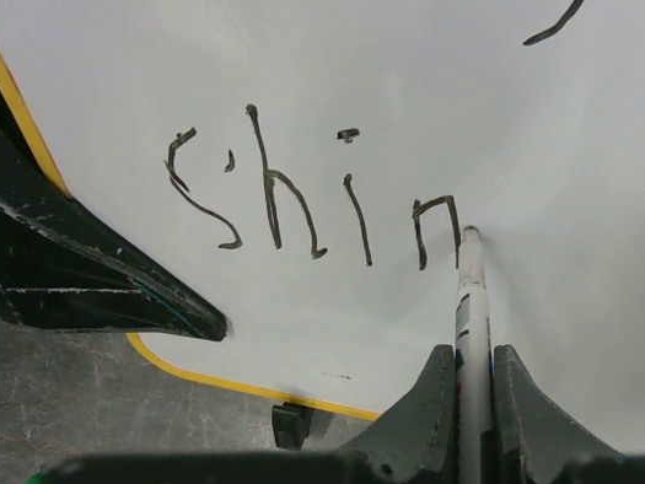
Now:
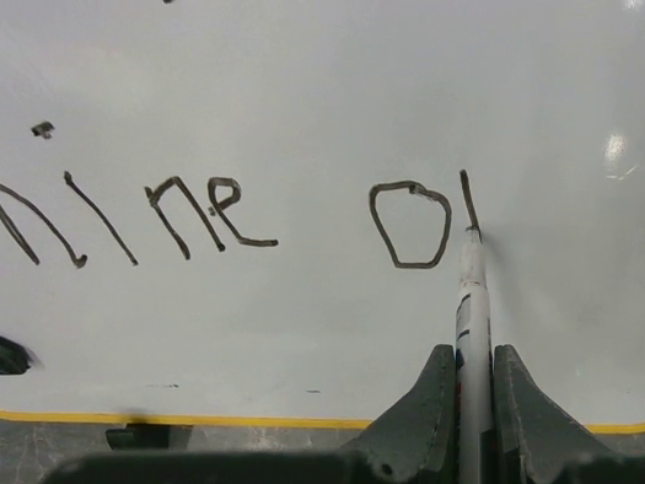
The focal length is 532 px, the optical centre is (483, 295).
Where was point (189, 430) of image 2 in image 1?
[331, 416]
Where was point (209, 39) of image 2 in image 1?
[562, 83]
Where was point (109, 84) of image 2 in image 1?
[440, 104]
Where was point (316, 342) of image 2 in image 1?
hidden
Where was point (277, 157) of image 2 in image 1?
[566, 195]
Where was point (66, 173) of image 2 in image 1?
[351, 174]
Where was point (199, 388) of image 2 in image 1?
[373, 383]
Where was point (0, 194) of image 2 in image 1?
[279, 182]
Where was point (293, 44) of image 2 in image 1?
[638, 99]
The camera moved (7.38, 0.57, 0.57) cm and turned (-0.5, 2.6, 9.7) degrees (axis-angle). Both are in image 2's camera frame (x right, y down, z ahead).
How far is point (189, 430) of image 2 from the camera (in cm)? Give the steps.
Match in image 1: (331, 416)
Lens distortion: small
Corrected for the turn = (331, 416) rotated by (0.5, -2.6, -9.7) degrees = (328, 439)
Disparity in x = 328 - 189 = 139 px
Pixels from centre = 328 - 483 = -155 px
Depth = (focal length * move right - pixels from centre * move ahead) / disparity = (532 * 7.38 - (-155) * 0.57) / 139 = (3926.16 - (-88.35)) / 139 = 4014.51 / 139 = 28.9 cm
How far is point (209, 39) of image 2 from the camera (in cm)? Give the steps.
Match in image 1: (562, 83)
Lens distortion: small
Corrected for the turn = (562, 83) rotated by (0.5, -2.6, -9.7) degrees = (501, 70)
Disparity in x = 501 - 209 = 292 px
Pixels from centre = 501 - 483 = 18 px
Depth = (focal length * move right - pixels from centre * move ahead) / disparity = (532 * 7.38 - 18 * 0.57) / 292 = (3926.16 - 10.26) / 292 = 3915.9 / 292 = 13.4 cm
